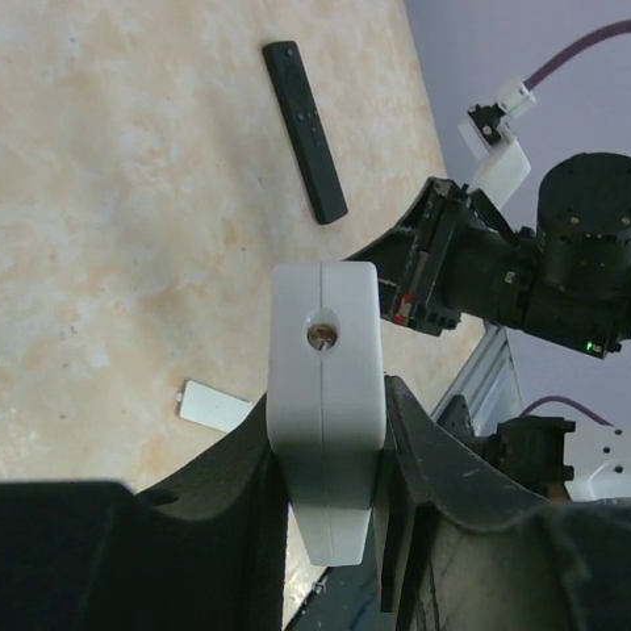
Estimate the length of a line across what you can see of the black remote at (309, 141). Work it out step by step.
Real size ≈ 14.8 cm
Opposite edges: (278, 42), (333, 219)
Size in the image = √((333 − 278)² + (219 − 42)²) = 185 px
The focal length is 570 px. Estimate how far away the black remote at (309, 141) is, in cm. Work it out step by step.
Depth = focal length × real size ÷ size in the image = 570 × 14.8 ÷ 185 = 45.6 cm
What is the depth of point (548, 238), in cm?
28.4
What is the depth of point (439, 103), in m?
0.758
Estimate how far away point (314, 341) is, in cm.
10.1
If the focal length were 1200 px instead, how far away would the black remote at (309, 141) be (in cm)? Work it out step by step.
Depth = focal length × real size ÷ size in the image = 1200 × 14.8 ÷ 185 = 96.0 cm
